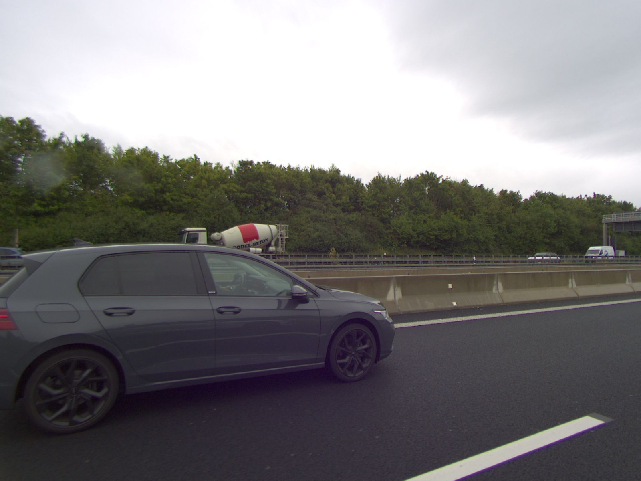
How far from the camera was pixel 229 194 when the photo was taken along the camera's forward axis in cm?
5070

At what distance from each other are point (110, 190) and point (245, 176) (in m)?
15.3

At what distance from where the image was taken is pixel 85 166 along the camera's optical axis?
40161mm

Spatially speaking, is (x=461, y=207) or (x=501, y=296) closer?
(x=501, y=296)

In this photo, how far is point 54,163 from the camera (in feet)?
131

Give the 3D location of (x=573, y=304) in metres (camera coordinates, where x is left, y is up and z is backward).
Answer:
(-6.44, -1.56, -9.99)

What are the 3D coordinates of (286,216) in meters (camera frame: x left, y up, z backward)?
(4.38, 3.02, -51.48)

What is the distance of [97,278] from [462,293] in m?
8.10

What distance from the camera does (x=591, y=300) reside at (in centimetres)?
1079

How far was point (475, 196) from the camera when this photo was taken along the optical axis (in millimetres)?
65852

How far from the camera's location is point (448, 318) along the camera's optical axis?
7825 millimetres

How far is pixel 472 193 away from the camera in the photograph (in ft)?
217

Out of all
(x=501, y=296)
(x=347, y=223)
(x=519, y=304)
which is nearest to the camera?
(x=519, y=304)

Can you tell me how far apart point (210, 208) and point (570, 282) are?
38.8 metres

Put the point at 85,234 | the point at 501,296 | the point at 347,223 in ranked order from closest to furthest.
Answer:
the point at 501,296, the point at 85,234, the point at 347,223

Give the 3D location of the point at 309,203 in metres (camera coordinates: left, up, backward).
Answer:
(1.51, 4.99, -55.37)

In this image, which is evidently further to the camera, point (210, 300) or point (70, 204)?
point (70, 204)

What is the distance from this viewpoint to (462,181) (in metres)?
69.7

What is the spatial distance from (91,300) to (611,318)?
31.3ft

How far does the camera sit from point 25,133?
136 ft

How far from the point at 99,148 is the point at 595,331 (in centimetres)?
4857

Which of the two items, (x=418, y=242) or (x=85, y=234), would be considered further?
(x=418, y=242)

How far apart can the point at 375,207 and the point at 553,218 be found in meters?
39.5
